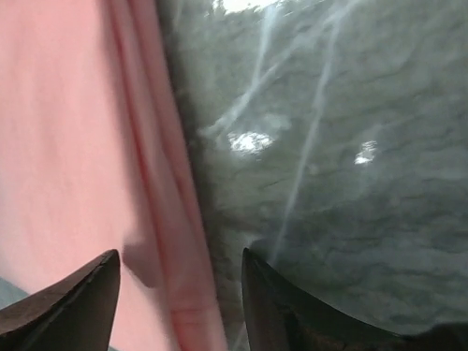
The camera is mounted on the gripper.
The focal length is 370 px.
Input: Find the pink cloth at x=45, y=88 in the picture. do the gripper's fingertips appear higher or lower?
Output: lower
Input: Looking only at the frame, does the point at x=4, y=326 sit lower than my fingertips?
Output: yes
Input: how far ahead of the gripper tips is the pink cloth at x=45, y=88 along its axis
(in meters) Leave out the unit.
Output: 0.051
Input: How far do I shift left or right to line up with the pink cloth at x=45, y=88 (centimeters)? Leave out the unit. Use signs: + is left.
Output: +5.5
